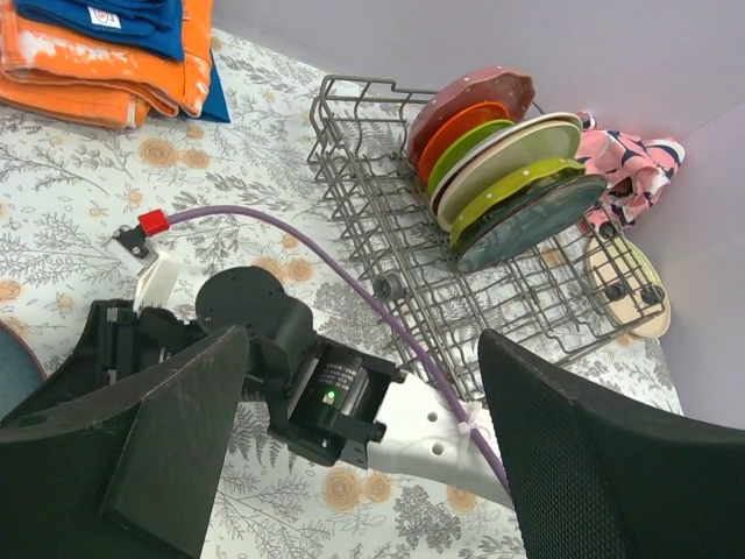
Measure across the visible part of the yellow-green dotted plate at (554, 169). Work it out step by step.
Actual size: about 15.6 cm
Opposite edges: (453, 225), (571, 160)
Apparent size = sqrt((571 - 453)^2 + (225 - 160)^2) = 135 px
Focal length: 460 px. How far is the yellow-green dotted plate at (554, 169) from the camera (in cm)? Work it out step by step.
Distance from the camera = focal length * actual size / apparent size = 460 * 15.6 / 135 = 53.2 cm
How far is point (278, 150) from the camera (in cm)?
59.0
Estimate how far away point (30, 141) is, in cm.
44.8
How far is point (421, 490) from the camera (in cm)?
48.5
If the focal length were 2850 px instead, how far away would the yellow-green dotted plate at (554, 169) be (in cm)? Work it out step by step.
Distance from the camera = focal length * actual size / apparent size = 2850 * 15.6 / 135 = 329.3 cm
